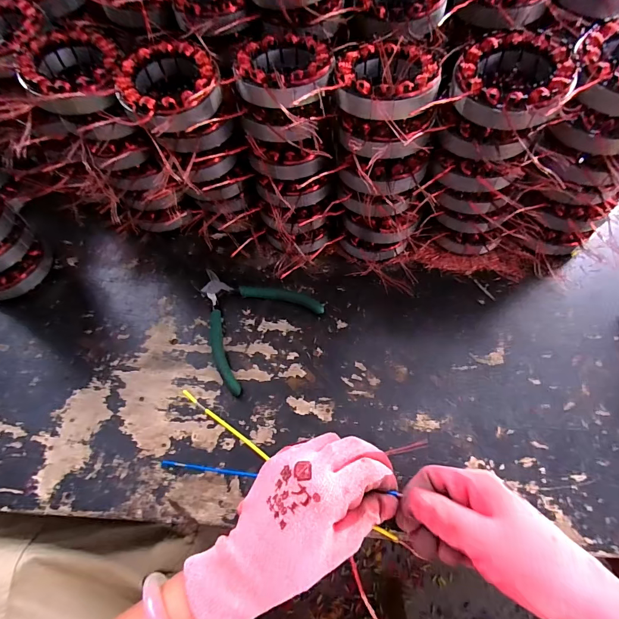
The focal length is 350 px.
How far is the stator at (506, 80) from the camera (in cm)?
28.1
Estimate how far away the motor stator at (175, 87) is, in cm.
30.8
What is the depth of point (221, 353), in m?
0.388
